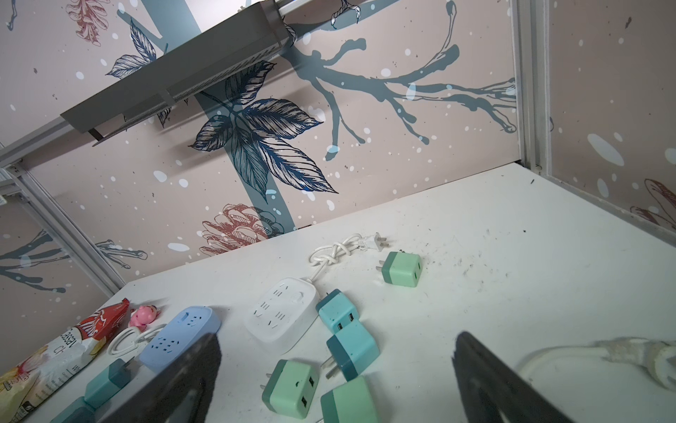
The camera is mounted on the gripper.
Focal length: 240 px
Input: From the camera's view, which side of the gripper is the green plug @ (402, 269) not on, left or right?
Output: left
Input: With a left-right mirroring error, which side of the gripper would the white socket block @ (282, 314) show up on in the camera image, left or right?
Output: right
